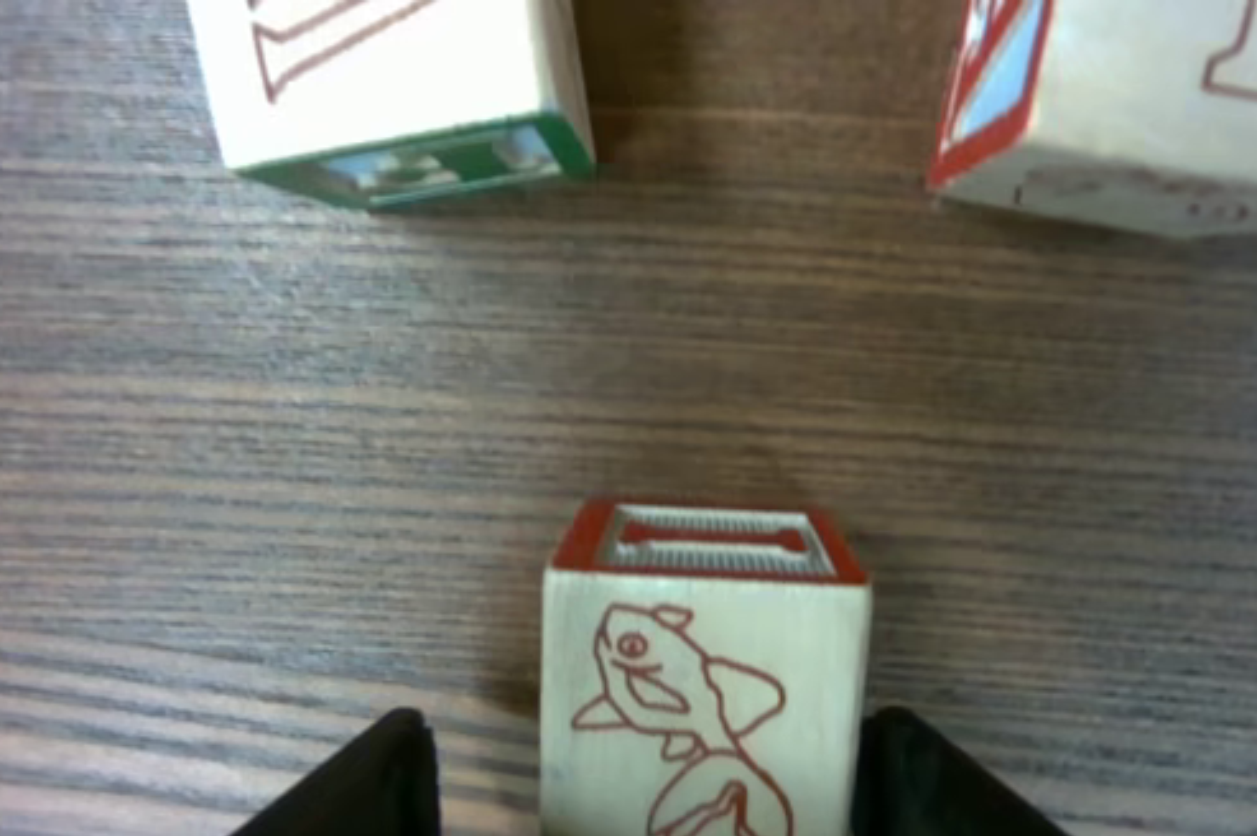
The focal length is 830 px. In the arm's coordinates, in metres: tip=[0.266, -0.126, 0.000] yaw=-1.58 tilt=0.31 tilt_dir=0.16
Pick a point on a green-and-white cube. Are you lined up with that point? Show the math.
Green-and-white cube: at (391, 100)
Going straight down, the gripper lands at: (647, 754)
Gap right in the image ≈ -0.020 m
Gap up in the image ≈ 0.067 m
Image right, in the arm's axes = (cos(yaw), sin(yaw)) = (cos(-1.58), sin(-1.58)) = (-0.009, -1.000)
Image up, in the arm's axes = (-sin(yaw), cos(yaw)) = (1.000, -0.009)
Move = gap right · image right + gap up · image up = -0.020 · (-0.009, -1.000) + 0.067 · (1.000, -0.009) = (0.067, 0.019) m
Goal = tip + move = (0.266, -0.126) + (0.067, 0.019) = (0.333, -0.107) m
Length of the move = √(0.067² + 0.019²) = 0.070 m
Lined up (within 0.02 m)? 0.070 ≥ 0.02, so no
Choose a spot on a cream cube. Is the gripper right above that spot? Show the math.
Cream cube: at (702, 597)
Going straight down, the gripper lands at: (647, 754)
Gap right in the image ≈ 0.006 m
Gap up in the image ≈ 0.023 m
Image right, in the arm's axes = (cos(yaw), sin(yaw)) = (cos(-1.58), sin(-1.58)) = (-0.009, -1.000)
Image up, in the arm's axes = (-sin(yaw), cos(yaw)) = (1.000, -0.009)
Move = gap right · image right + gap up · image up = 0.006 · (-0.009, -1.000) + 0.023 · (1.000, -0.009) = (0.023, -0.006) m
Goal = tip + move = (0.266, -0.126) + (0.023, -0.006) = (0.289, -0.132) m
Length of the move = √(0.023² + (-0.006)²) = 0.024 m
Lined up (within 0.02 m)? 0.024 ≥ 0.02, so no
